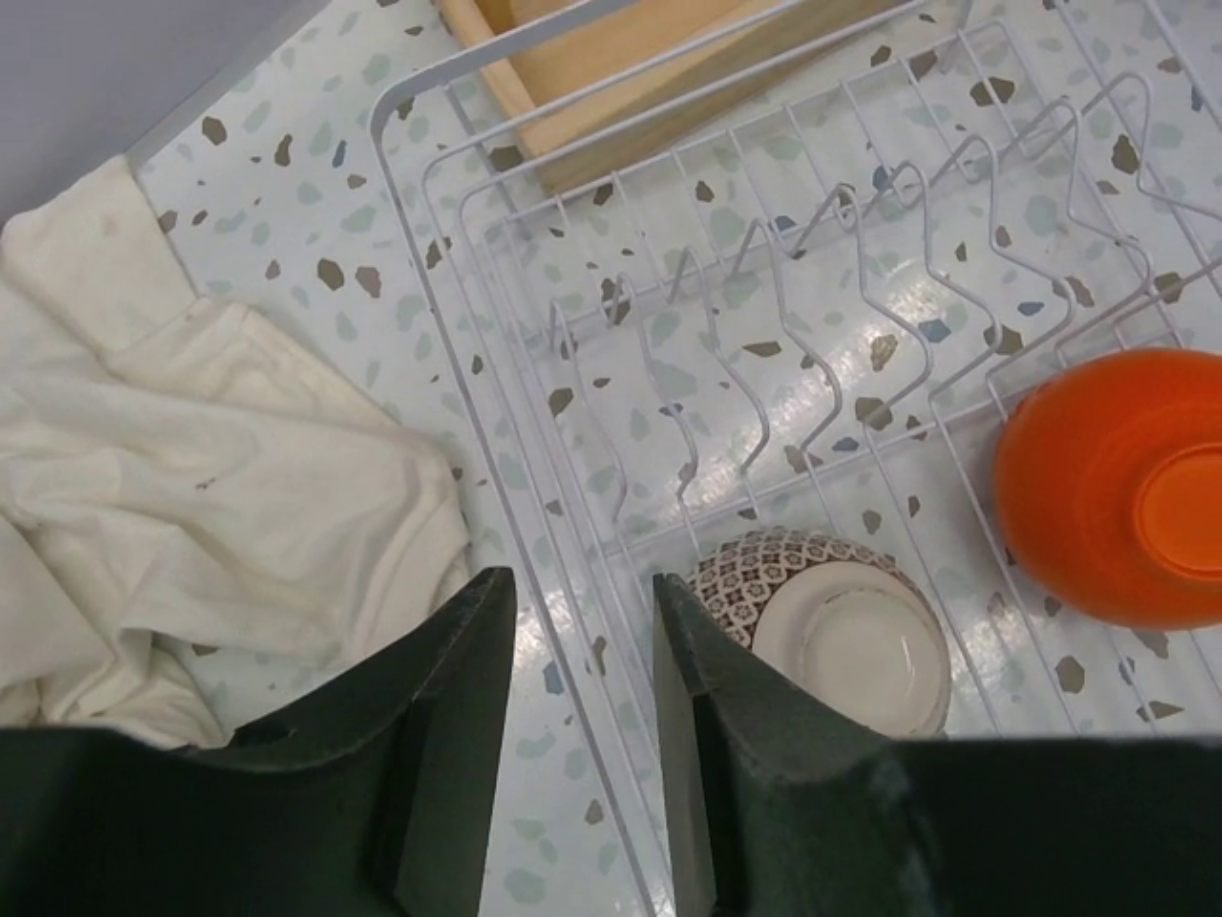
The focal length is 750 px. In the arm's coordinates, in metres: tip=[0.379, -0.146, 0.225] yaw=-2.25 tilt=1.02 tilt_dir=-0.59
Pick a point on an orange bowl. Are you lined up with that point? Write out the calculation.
Orange bowl: pixel (1116, 486)
Spot straight below the gripper: (667, 593)
Error right in the image: about 0.165 m
Error up in the image: about 0.036 m
Image right, in the arm's axes = (cos(yaw), sin(yaw)) = (cos(-2.25), sin(-2.25)) = (-0.628, -0.778)
Image up, in the arm's axes = (-sin(yaw), cos(yaw)) = (0.778, -0.628)
Move = error right * image right + error up * image up = 0.165 * (-0.628, -0.778) + 0.036 * (0.778, -0.628) = (-0.076, -0.151) m
New position = tip + move = (0.379, -0.146) + (-0.076, -0.151) = (0.303, -0.297) m
Length of the move = sqrt((-0.076)^2 + (-0.151)^2) = 0.169 m
Lined up (within 0.02 m)? 0.169 >= 0.02, so no
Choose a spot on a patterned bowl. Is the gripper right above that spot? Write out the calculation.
Patterned bowl: pixel (821, 621)
Spot straight below the gripper: (667, 593)
Error right in the image: about 0.061 m
Error up in the image: about -0.010 m
Image right, in the arm's axes = (cos(yaw), sin(yaw)) = (cos(-2.25), sin(-2.25)) = (-0.628, -0.778)
Image up, in the arm's axes = (-sin(yaw), cos(yaw)) = (0.778, -0.628)
Move = error right * image right + error up * image up = 0.061 * (-0.628, -0.778) + (-0.010) * (0.778, -0.628) = (-0.046, -0.041) m
New position = tip + move = (0.379, -0.146) + (-0.046, -0.041) = (0.333, -0.187) m
Length of the move = sqrt((-0.046)^2 + (-0.041)^2) = 0.062 m
Lined up (within 0.02 m)? 0.062 >= 0.02, so no
